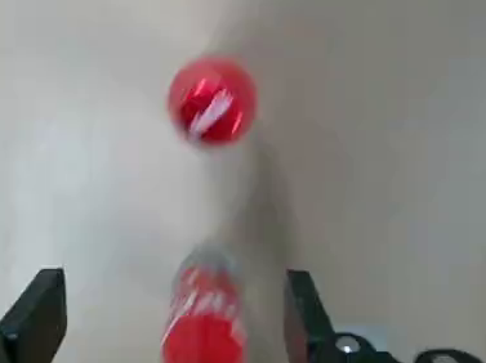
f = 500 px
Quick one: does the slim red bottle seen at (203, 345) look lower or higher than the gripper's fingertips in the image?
Lower
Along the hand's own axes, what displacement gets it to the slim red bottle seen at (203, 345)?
Right: 6 millimeters / down: 79 millimeters / forward: 99 millimeters
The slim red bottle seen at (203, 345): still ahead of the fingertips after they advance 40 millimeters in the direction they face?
Yes
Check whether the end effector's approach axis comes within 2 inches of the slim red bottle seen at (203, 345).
No
